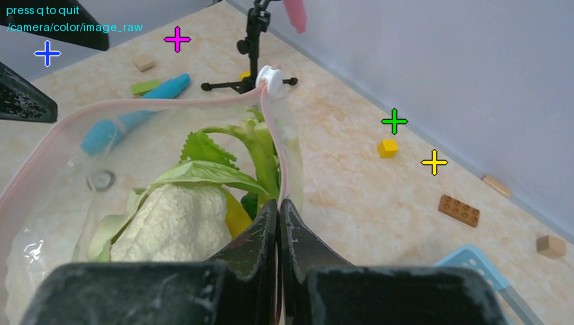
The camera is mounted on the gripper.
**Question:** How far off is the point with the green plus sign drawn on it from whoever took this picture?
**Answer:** 61.1 cm

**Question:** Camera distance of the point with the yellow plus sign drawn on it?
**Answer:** 56.4 cm

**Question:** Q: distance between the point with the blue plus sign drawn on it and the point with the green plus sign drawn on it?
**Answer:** 74.2 cm

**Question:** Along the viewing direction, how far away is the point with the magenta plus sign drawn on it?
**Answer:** 68.8 cm

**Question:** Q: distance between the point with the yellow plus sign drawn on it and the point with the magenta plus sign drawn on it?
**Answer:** 61.7 cm

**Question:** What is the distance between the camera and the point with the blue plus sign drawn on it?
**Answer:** 63.1 cm

